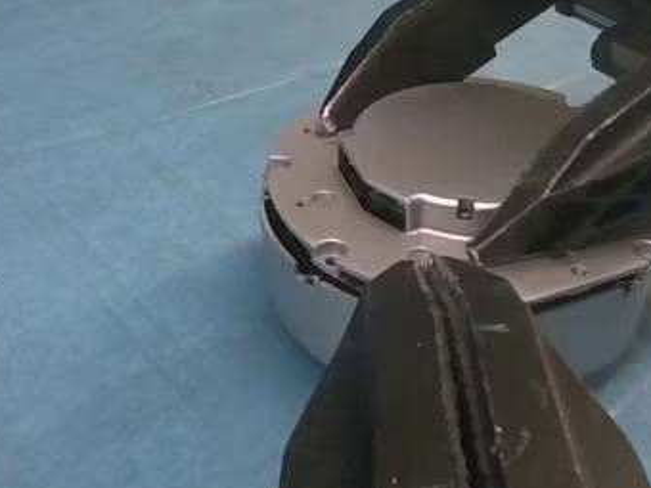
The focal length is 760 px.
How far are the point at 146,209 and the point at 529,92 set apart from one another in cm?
11.7

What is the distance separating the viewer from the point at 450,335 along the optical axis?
3.01 inches

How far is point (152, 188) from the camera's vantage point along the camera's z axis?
23.6 cm

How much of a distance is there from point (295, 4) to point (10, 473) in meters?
0.263

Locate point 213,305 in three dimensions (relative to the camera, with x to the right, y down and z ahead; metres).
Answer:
(-0.029, 0.016, 0.196)

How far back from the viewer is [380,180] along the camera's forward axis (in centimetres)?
15.4

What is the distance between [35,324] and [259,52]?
0.548ft

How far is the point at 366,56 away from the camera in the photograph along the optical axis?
180 mm

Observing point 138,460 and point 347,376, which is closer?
point 347,376

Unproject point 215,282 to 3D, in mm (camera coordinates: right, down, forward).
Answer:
(-29, 10, 203)

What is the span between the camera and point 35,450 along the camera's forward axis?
6.35 inches

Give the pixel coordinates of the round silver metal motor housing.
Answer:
(458, 251)

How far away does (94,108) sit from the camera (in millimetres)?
277

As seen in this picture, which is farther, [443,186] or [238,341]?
[238,341]

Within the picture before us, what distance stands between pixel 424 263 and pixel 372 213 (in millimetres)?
66

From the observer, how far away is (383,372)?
0.232ft

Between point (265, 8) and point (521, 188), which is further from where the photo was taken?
point (265, 8)

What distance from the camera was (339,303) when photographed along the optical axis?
152mm
